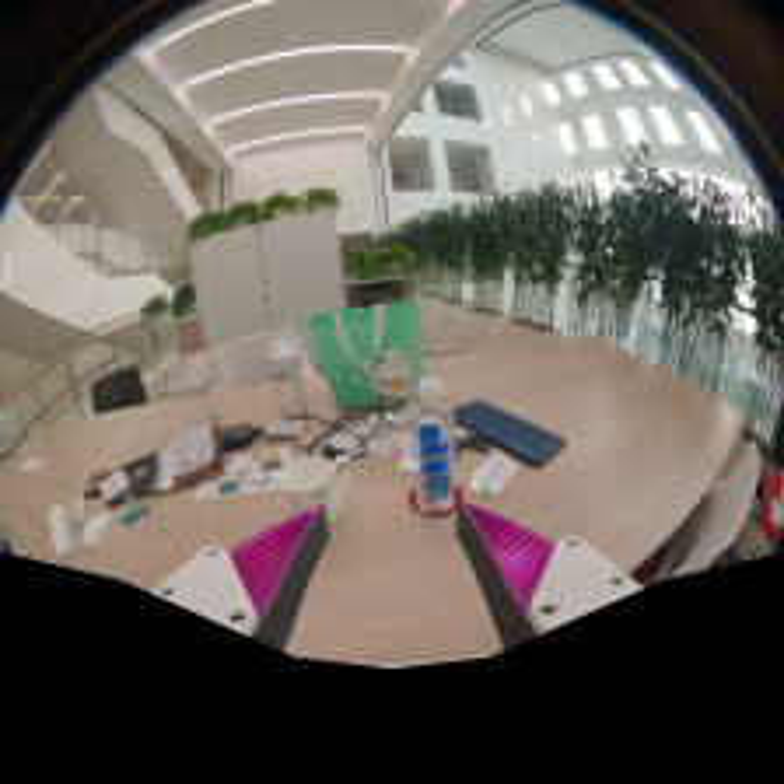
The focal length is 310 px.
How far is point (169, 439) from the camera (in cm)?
72.2
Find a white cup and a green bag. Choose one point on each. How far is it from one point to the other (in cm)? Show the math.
White cup: at (309, 484), depth ≈ 40.5 cm
Green bag: at (369, 358), depth ≈ 76.1 cm
Difference across the image ≈ 21.9 cm
Depth difference = 76.1 - 40.5 = 35.6 cm
Straight-line distance = √(difference across the image² + depth difference²) = √(21.9² + 35.6²) = 41.8 cm
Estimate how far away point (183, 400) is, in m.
1.005
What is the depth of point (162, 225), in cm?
402.7
